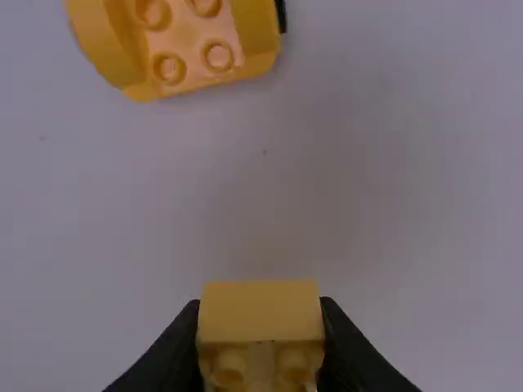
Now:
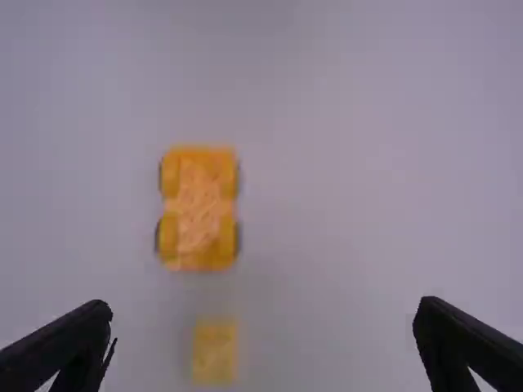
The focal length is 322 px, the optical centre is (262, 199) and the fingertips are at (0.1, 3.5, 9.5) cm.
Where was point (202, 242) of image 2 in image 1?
[187, 22]
